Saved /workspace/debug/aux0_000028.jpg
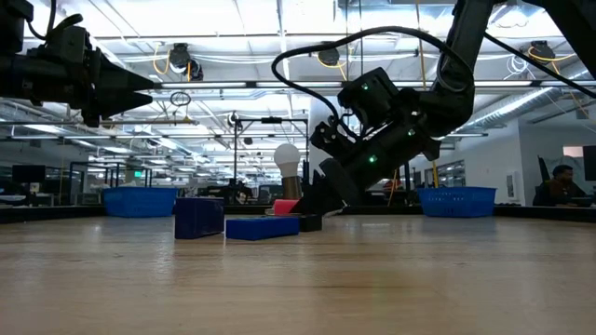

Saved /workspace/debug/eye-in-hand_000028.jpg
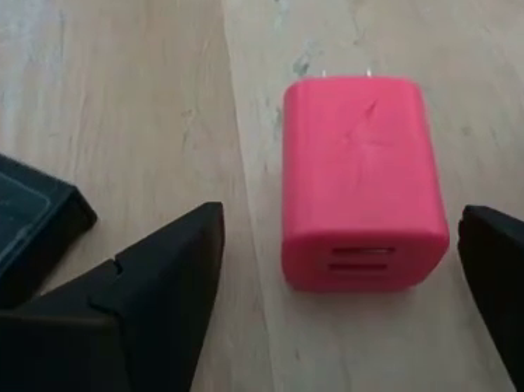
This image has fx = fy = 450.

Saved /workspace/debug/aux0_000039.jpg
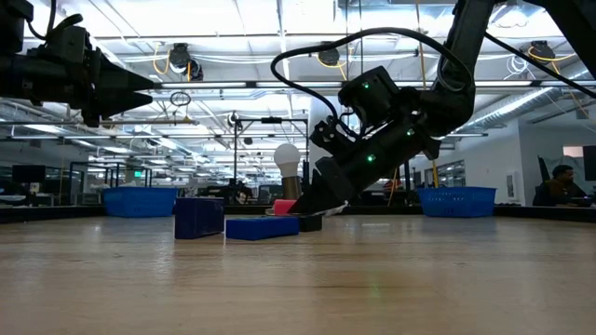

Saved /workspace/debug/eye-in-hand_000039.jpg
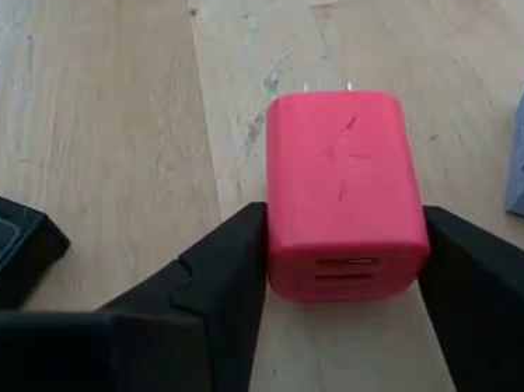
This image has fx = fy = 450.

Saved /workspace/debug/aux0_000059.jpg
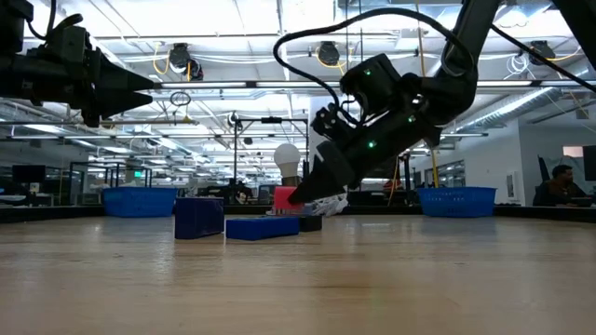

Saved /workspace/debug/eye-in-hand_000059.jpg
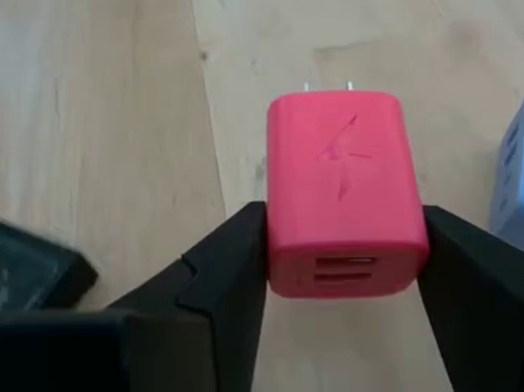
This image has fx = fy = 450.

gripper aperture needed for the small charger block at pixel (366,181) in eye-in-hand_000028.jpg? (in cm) Around 3 cm.
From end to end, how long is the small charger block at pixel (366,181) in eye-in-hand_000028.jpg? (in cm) Around 5 cm.
